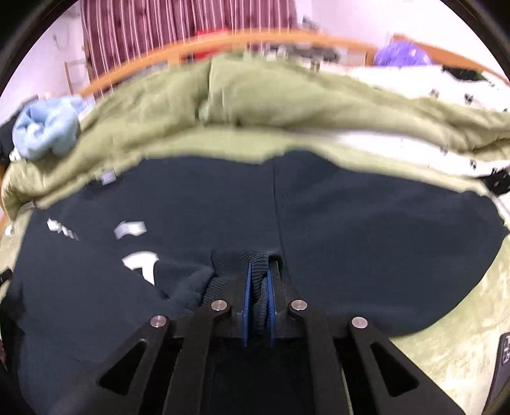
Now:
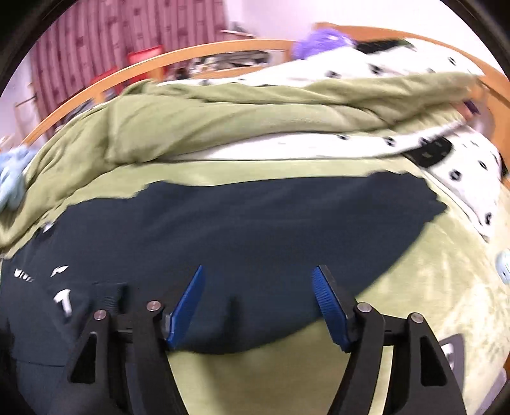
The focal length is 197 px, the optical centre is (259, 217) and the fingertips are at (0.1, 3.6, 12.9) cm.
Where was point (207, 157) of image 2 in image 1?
[330, 139]
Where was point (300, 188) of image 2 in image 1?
[426, 191]
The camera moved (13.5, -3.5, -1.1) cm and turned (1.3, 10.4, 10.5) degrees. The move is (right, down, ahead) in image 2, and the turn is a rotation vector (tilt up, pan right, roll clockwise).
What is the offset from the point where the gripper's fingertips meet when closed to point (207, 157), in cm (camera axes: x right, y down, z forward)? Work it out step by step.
In image 1: (330, 139)
Lens distortion: too large to triangulate
Depth ≈ 33.6 cm
Right of the camera ≈ -9.2 cm
Down from the camera ≈ -10.8 cm
Offset = (right, down, depth) − fingertips = (-9.2, -10.8, 33.6) − (0.1, 3.6, 12.9) = (-9.3, -14.4, 20.7) cm
Would the fingertips close on that exact spot? no
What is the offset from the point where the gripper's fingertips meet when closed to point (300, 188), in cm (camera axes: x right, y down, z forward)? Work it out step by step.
In image 1: (426, 191)
Lens distortion: too large to triangulate
Depth ≈ 25.9 cm
Right of the camera ≈ 5.6 cm
Down from the camera ≈ -3.9 cm
Offset = (right, down, depth) − fingertips = (5.6, -3.9, 25.9) − (0.1, 3.6, 12.9) = (5.5, -7.5, 13.0) cm
Would the fingertips close on that exact spot? no
